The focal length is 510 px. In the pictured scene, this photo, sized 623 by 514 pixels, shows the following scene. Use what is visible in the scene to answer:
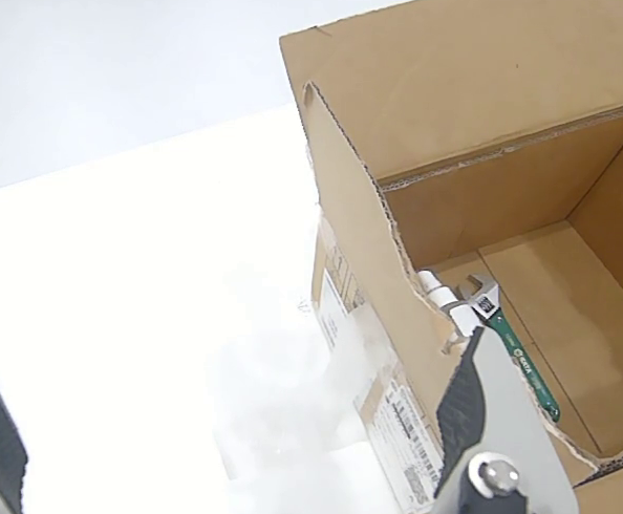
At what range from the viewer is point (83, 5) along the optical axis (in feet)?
5.917

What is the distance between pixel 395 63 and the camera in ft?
1.322

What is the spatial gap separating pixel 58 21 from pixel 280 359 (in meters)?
1.817

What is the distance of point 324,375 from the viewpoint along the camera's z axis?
0.485 metres

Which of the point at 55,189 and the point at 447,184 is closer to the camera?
the point at 447,184

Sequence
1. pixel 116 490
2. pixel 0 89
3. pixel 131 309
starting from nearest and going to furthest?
pixel 116 490
pixel 131 309
pixel 0 89

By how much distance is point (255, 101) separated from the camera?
156.6cm

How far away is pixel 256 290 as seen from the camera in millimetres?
531

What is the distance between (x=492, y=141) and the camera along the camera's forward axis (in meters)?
0.426

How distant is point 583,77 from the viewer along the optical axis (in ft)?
1.470

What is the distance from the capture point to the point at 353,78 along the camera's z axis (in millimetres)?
394

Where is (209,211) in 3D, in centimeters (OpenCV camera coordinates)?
(-11.8, -5.4, 58.3)

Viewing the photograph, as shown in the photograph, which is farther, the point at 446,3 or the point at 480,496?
the point at 446,3

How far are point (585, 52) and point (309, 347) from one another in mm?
335

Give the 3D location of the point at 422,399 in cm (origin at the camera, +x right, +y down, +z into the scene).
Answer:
(6.3, 8.2, 29.7)

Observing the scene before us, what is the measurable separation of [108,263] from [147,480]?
9.58 inches

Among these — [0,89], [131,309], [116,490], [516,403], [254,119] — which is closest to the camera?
[516,403]

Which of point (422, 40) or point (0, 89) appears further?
point (0, 89)

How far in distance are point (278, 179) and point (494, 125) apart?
0.260 metres

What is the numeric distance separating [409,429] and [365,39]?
28.0cm

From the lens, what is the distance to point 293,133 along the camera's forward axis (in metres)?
0.656

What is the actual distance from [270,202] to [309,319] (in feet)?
0.510

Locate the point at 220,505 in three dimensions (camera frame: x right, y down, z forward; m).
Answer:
(-0.075, 0.214, 0.408)
